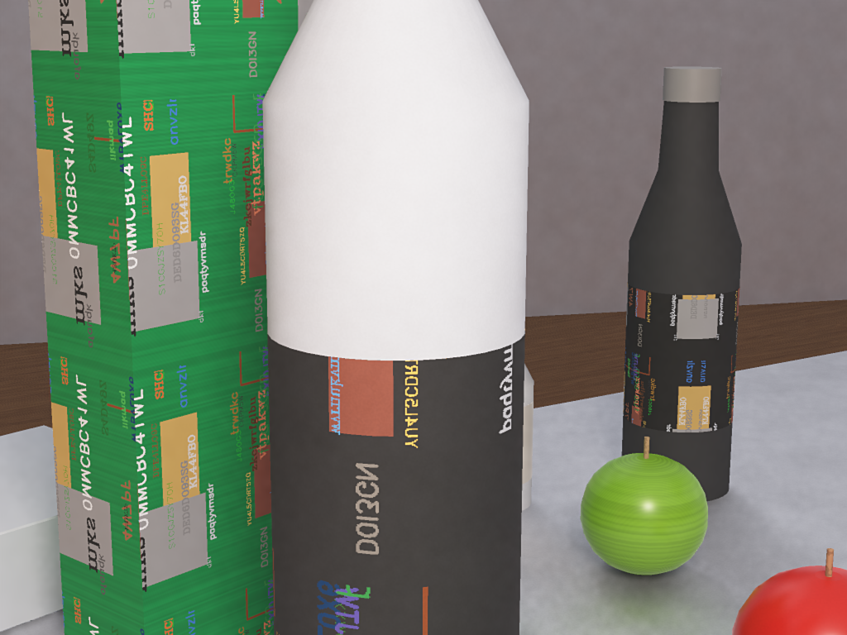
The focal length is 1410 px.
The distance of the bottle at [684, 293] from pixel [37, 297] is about 3.36 m.
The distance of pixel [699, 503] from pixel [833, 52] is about 3.93 m.
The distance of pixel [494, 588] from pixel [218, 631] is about 0.15 m.
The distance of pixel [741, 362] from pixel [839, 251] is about 0.94 m.
